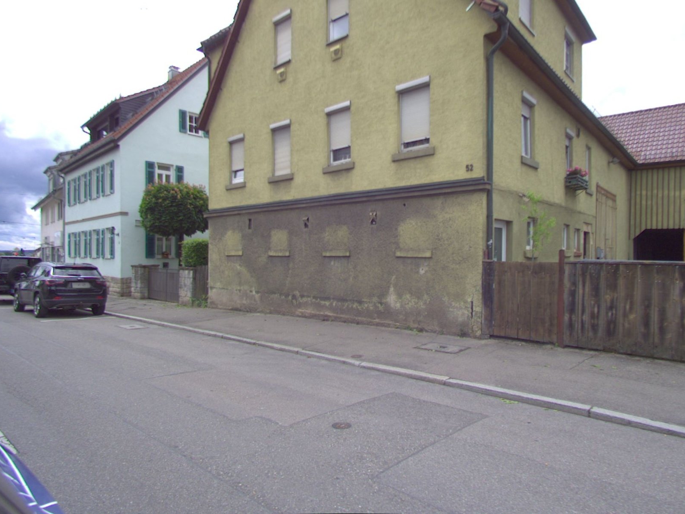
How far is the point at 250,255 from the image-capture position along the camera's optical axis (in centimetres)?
1280

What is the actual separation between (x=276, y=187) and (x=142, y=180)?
11.1 m

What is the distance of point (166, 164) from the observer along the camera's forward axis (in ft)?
68.7

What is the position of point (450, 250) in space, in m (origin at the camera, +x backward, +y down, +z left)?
(-8.35, -0.12, -2.12)

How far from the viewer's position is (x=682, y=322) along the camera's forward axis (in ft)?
19.5

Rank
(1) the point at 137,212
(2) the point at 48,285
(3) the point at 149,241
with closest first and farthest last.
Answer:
(2) the point at 48,285 < (1) the point at 137,212 < (3) the point at 149,241

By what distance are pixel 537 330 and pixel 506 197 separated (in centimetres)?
277

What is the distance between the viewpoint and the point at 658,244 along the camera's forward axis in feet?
88.7

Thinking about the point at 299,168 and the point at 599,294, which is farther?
the point at 299,168

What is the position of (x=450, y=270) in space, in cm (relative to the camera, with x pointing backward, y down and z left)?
(-837, 25, -213)

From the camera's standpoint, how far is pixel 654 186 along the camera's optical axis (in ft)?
64.2

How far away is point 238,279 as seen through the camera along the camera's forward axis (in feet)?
43.1

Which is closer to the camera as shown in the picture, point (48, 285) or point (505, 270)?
point (505, 270)

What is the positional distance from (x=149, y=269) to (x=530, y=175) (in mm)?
15680

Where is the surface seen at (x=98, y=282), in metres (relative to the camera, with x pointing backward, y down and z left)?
(-13.36, 0.78, 7.53)

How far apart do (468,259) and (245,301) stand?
287 inches

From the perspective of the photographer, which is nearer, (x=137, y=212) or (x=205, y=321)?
(x=205, y=321)

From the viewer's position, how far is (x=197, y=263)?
1571cm

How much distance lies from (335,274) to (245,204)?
4188 millimetres

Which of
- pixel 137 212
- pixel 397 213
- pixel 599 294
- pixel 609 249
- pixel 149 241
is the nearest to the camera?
pixel 599 294

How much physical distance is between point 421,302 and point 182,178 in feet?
54.1

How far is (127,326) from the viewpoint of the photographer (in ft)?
36.6

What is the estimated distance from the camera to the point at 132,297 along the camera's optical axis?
60.9 ft
